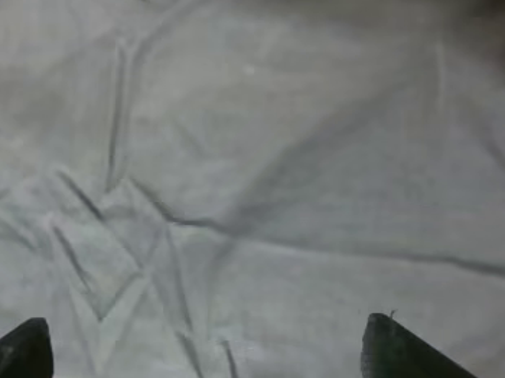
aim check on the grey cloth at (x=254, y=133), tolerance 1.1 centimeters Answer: No.
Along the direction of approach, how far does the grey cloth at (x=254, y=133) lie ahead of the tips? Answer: Something like 124 millimeters.
